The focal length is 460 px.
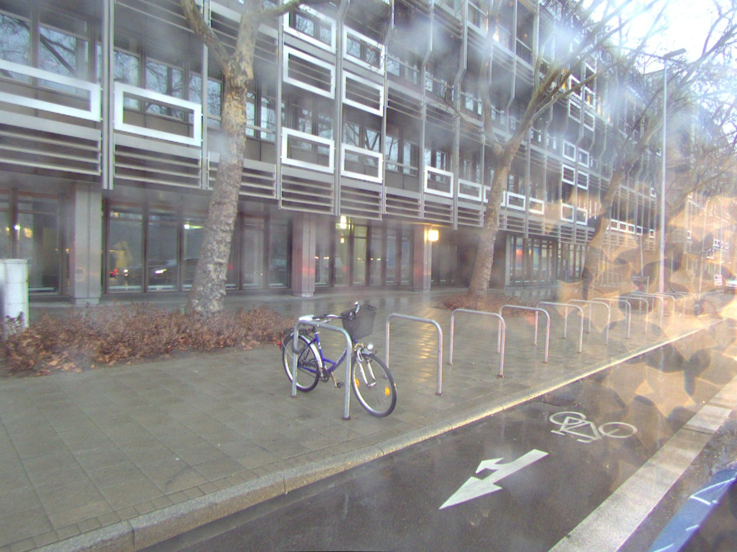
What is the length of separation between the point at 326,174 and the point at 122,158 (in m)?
6.40

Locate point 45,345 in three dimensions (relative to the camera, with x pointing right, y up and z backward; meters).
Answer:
(-4.52, -0.94, -6.14)

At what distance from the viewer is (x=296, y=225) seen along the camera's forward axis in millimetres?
17018

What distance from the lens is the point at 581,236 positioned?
109 ft

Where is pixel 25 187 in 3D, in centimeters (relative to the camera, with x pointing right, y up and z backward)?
(-993, 246, -1258)

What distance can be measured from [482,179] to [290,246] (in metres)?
10.3

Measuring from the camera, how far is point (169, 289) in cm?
1588

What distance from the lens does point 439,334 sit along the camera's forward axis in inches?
387

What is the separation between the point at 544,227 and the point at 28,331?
27.4 m

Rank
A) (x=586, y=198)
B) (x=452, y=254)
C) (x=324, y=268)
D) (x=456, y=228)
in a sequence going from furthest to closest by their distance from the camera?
(x=586, y=198)
(x=452, y=254)
(x=456, y=228)
(x=324, y=268)

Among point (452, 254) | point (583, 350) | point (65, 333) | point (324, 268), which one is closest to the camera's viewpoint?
point (65, 333)

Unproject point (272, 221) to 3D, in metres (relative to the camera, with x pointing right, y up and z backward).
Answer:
(-4.39, 2.40, -20.65)

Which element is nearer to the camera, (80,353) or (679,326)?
(80,353)

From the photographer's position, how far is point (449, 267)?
94.7ft

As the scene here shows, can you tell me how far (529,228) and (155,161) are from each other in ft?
68.7

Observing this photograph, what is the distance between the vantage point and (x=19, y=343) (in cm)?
574

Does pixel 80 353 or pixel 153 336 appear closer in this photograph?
pixel 80 353

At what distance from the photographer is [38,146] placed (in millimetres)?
10278

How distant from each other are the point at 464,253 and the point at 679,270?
32166mm

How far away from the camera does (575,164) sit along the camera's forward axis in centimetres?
3217

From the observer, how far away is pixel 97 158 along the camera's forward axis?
10.3m

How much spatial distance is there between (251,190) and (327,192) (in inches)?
157

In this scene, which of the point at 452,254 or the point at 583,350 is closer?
the point at 583,350
